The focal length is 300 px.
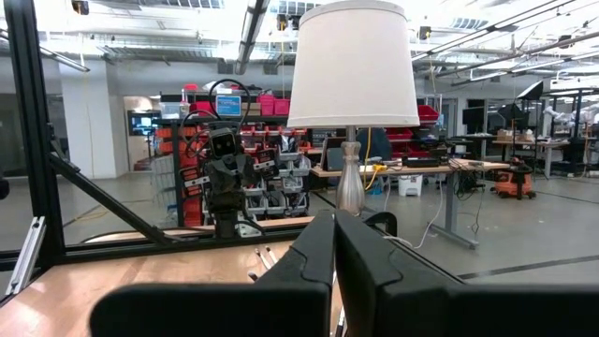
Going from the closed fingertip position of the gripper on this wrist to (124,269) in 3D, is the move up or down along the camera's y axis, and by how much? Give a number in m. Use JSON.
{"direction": "down", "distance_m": 0.180}

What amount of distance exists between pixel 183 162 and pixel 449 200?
8.003 feet

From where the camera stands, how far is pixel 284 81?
5302mm

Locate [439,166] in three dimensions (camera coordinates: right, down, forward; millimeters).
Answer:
(1209, -34, 2652)

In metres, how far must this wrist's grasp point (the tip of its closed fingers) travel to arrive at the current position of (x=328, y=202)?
3.73

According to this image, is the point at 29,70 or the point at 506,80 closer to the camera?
the point at 29,70

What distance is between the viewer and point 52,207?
615 millimetres

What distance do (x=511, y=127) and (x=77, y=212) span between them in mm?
6480

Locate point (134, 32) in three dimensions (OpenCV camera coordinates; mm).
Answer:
(-2302, -1898, 4153)

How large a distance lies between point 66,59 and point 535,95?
293.22 inches

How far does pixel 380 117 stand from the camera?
48.9 cm

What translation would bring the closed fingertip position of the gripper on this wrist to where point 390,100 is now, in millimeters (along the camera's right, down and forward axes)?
(136, -132, 388)

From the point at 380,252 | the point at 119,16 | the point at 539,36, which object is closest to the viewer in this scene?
the point at 380,252

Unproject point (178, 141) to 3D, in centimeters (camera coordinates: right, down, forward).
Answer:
(-101.4, -23.3, 249.9)

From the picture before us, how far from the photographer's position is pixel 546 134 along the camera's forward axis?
5.23m

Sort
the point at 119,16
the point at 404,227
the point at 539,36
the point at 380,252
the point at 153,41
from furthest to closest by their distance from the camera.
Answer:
the point at 539,36
the point at 153,41
the point at 119,16
the point at 404,227
the point at 380,252

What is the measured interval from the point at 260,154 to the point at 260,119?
0.871 ft

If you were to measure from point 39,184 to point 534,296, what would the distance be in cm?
78.5

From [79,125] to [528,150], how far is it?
25.188 ft

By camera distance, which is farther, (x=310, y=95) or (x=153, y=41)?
(x=153, y=41)

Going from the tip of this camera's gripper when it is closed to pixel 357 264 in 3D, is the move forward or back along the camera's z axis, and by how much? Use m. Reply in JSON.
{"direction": "back", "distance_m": 0.037}

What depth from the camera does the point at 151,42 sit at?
460.6 centimetres

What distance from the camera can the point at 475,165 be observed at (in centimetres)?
272.4

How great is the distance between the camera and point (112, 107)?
5.06m

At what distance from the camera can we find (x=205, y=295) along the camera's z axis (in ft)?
0.12

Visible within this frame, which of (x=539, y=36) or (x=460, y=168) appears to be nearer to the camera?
(x=460, y=168)

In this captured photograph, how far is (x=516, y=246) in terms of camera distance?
8.921 ft
